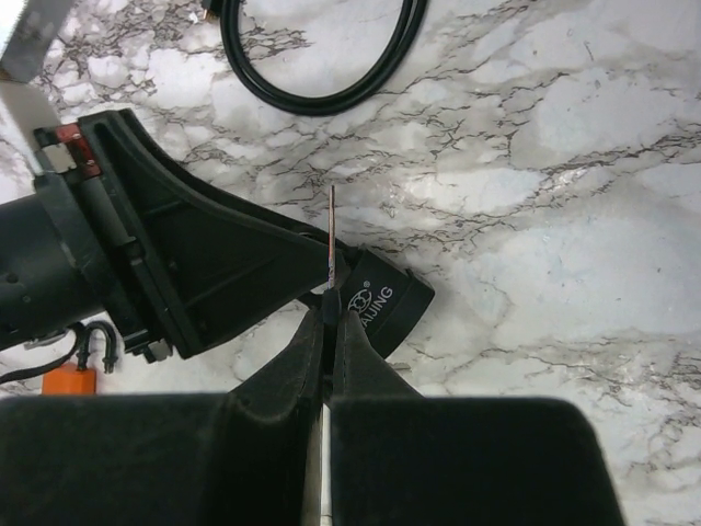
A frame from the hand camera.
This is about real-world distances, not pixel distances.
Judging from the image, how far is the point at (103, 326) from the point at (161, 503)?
36.4 cm
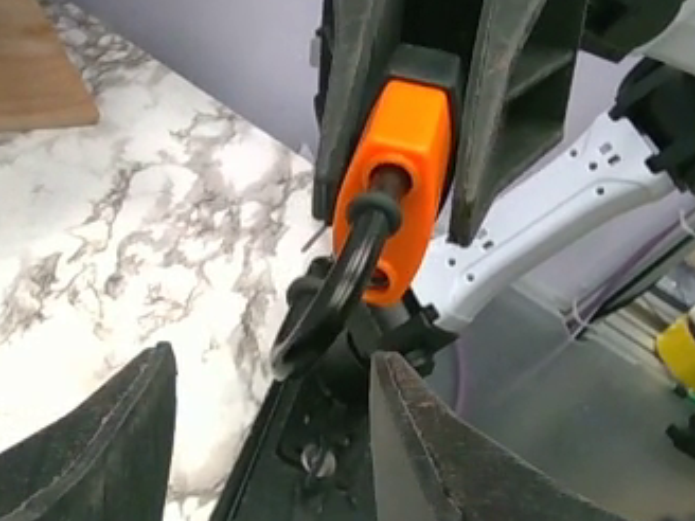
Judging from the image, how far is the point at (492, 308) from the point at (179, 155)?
37.9 cm
